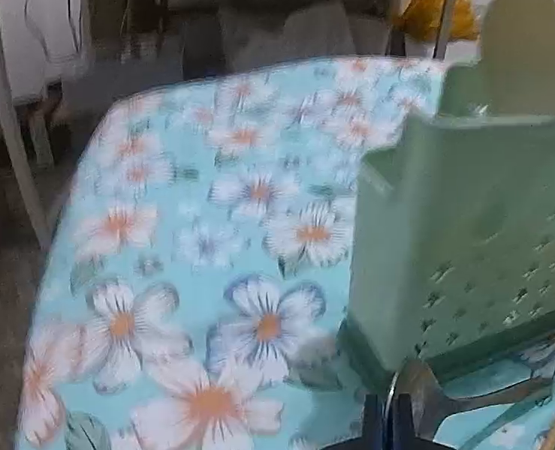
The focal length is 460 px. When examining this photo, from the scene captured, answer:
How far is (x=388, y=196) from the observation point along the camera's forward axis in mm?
161

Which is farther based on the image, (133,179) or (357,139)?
(357,139)

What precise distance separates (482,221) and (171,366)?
16.2 centimetres

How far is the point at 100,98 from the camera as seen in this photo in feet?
3.304

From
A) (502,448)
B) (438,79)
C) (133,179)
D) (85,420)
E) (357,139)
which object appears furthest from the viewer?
(438,79)

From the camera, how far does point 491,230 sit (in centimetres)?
15.9

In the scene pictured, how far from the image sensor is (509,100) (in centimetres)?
16.4

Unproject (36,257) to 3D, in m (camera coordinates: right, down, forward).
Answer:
(-0.639, 0.059, 1.094)

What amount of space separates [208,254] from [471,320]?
16.6 centimetres

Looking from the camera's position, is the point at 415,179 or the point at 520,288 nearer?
the point at 415,179

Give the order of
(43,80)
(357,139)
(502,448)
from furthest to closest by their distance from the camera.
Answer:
(43,80) > (357,139) > (502,448)

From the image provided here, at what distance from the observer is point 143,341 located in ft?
0.770

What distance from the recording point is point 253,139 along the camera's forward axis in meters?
0.420

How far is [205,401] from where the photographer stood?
8.12 inches

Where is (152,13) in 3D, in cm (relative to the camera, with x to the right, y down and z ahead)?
(-52.8, -83.7, 165.8)

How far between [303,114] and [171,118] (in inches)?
5.33

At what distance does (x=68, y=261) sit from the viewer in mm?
291

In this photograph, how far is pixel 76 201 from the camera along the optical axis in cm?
34.8

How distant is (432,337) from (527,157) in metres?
0.091

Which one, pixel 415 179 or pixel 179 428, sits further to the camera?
pixel 179 428

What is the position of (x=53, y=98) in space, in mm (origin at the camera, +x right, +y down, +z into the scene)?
(-818, -467, 1480)

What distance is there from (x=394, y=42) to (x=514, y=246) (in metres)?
1.639

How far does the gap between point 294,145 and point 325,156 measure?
0.034m
